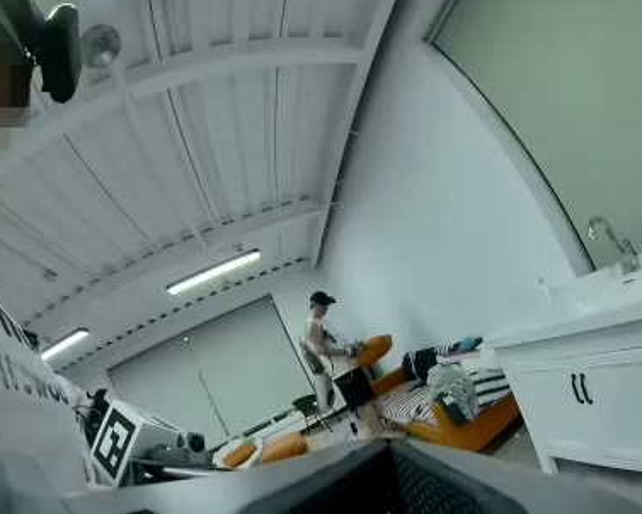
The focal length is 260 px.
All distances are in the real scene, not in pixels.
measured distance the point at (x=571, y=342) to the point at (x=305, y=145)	2564 millimeters
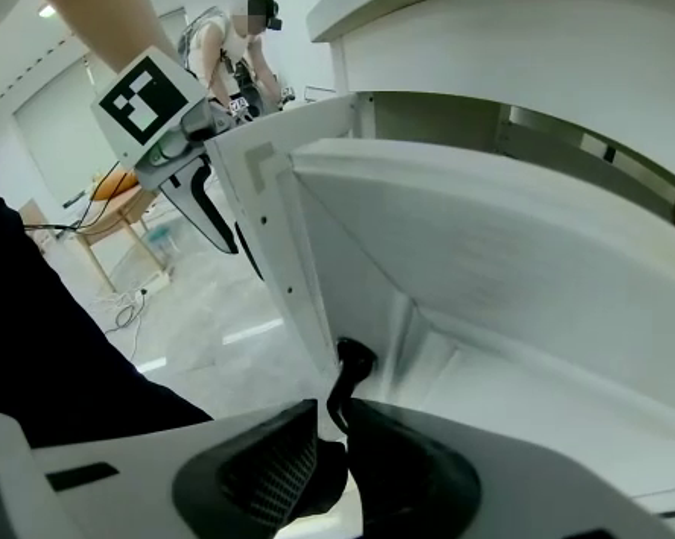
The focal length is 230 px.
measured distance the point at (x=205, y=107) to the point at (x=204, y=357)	878 millimeters
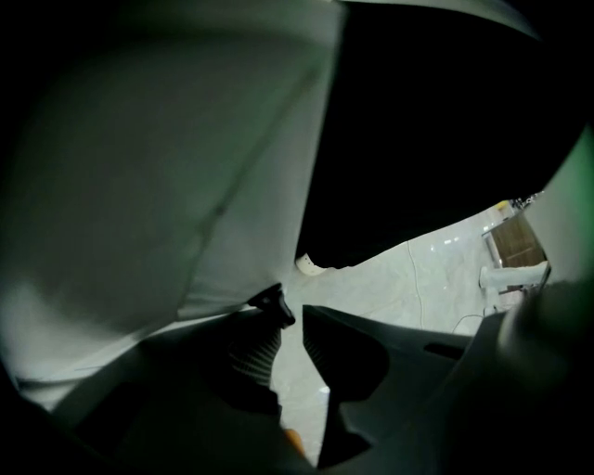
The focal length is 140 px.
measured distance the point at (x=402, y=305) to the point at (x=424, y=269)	303 millimeters
